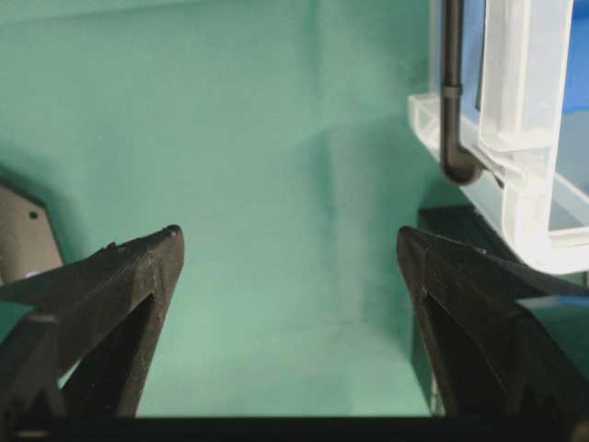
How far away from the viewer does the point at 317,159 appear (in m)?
0.390

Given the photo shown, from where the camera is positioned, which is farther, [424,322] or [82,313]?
[424,322]

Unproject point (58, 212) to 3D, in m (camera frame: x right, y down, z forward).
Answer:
(-0.149, -0.003, 0.386)

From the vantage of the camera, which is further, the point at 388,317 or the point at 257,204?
the point at 388,317

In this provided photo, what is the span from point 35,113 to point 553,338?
340 mm

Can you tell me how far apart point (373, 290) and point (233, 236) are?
11.6 centimetres

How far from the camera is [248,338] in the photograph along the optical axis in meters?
0.449

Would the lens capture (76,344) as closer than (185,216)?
Yes

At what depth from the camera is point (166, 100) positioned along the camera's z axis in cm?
36.1

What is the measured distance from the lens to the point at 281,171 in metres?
0.390

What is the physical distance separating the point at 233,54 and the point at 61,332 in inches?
11.16

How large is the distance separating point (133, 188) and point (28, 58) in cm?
9.9

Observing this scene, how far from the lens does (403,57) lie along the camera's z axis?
36.7 cm

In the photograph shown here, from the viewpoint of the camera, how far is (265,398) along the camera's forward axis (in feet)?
1.573

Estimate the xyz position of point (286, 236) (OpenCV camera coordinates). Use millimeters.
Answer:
(1, 14, 412)

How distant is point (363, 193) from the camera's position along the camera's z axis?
1.329 ft

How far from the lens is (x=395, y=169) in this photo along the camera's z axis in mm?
400
